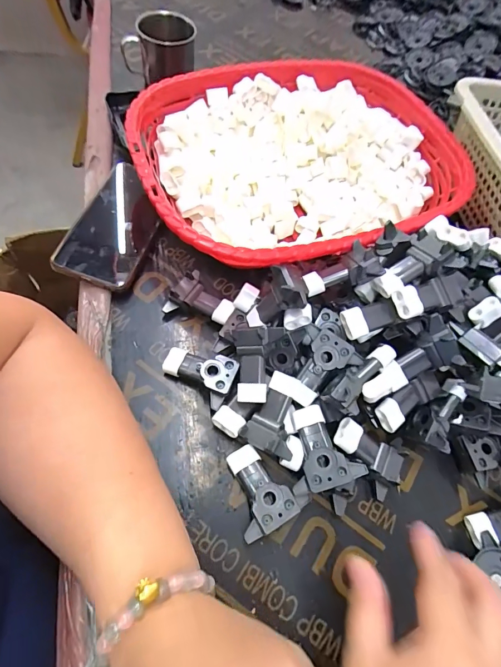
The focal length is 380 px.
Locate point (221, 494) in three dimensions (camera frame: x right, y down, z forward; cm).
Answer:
(-2.4, 13.3, 31.1)

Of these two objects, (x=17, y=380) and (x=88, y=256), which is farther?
(x=88, y=256)

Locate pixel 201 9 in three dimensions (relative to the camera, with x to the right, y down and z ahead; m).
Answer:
(-0.082, -0.538, 0.626)

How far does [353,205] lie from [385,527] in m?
0.346

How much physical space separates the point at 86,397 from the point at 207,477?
0.120 metres

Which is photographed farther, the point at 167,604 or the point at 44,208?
the point at 44,208

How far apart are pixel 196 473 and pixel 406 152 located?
0.433 metres

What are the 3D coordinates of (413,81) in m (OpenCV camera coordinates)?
(0.267, -0.413, 0.617)

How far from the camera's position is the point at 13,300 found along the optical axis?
0.297 m

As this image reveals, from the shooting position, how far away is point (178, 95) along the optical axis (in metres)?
0.413

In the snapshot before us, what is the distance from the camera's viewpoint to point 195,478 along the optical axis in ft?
1.030

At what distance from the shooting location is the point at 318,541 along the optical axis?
0.303 m

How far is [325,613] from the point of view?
0.283m

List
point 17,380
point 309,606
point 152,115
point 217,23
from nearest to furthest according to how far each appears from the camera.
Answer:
point 17,380 → point 309,606 → point 152,115 → point 217,23

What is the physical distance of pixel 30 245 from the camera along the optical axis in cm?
61.8

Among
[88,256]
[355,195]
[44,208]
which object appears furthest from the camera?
[44,208]

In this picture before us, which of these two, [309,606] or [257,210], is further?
[257,210]

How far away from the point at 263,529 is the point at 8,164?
1.476 metres

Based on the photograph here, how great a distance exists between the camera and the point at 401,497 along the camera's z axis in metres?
0.330

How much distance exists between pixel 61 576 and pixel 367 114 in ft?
1.834

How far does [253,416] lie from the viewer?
1.060 ft

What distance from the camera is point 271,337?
0.323 metres
